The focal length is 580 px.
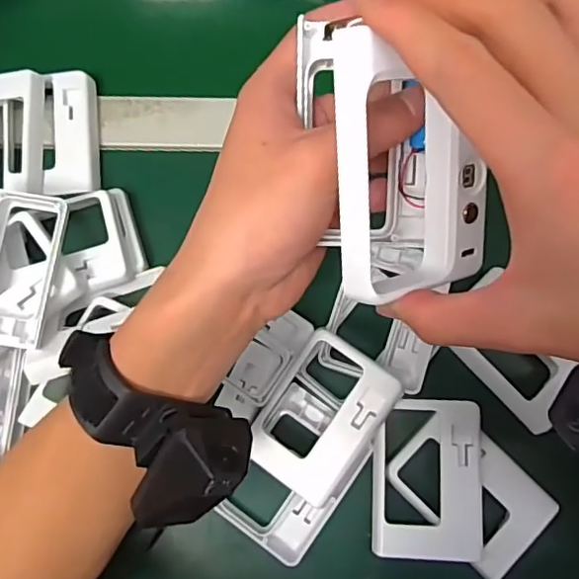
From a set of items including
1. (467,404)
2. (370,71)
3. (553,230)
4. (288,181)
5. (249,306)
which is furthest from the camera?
(467,404)

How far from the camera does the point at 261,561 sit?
361mm

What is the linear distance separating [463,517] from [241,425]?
0.180 metres

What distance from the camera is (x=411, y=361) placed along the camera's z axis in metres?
0.371

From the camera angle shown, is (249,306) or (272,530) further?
(272,530)

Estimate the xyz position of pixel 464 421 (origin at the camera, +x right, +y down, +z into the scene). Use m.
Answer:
(0.108, 0.081, 0.359)

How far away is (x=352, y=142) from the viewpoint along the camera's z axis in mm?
191

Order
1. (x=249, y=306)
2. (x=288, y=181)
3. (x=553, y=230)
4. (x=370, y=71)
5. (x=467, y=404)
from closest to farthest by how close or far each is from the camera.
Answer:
(x=553, y=230) < (x=370, y=71) < (x=288, y=181) < (x=249, y=306) < (x=467, y=404)

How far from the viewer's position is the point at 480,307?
0.193 metres

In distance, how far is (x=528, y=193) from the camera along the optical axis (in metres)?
0.160

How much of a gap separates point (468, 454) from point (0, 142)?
384 millimetres

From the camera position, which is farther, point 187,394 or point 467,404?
point 467,404

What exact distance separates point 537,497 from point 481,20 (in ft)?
0.982

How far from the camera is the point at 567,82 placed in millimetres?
164

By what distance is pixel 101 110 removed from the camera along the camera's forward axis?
429mm

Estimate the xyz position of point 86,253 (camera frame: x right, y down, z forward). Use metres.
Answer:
(-0.133, -0.024, 0.380)

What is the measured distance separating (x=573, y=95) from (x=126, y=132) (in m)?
0.339

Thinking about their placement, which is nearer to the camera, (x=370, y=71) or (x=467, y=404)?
(x=370, y=71)

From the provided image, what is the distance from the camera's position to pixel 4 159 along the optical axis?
0.410 m

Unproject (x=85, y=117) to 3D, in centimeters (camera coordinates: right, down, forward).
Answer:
(-14.7, -12.5, 42.0)

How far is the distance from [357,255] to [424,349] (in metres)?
0.185

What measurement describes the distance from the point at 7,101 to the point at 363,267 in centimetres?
33.2

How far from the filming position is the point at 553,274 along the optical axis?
17.1 centimetres
